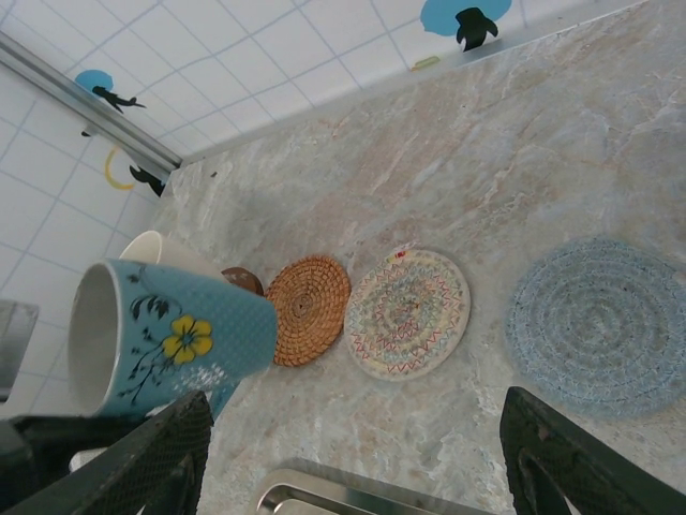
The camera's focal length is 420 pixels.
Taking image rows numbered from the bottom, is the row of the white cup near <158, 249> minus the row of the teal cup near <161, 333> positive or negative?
Positive.

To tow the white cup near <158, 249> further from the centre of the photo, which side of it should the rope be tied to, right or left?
Left.

